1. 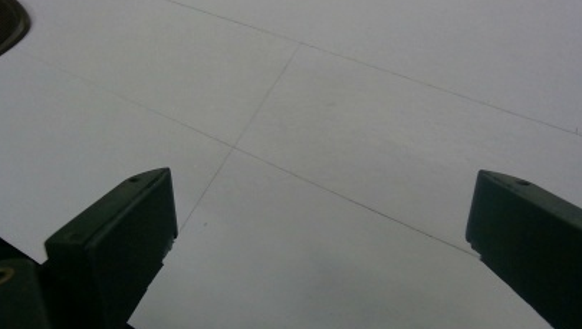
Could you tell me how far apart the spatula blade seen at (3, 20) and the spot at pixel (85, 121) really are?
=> 13.8 cm
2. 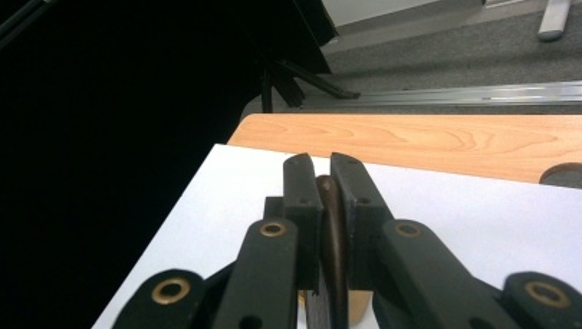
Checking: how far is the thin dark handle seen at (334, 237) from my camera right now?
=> 8.1 cm
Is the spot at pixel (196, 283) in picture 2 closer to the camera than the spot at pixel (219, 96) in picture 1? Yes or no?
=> Yes
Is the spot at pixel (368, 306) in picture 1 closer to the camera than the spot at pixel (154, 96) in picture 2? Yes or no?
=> Yes
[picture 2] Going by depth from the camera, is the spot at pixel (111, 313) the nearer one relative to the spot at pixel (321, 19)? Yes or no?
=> Yes
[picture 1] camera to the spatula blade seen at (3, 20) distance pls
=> 25.5 cm
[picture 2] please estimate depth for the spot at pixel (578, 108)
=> 93.4 cm
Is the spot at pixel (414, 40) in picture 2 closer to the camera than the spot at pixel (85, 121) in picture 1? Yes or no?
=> No
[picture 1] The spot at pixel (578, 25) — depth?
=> 21.4 cm
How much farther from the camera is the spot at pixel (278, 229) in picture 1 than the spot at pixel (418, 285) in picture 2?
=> 11.7 cm
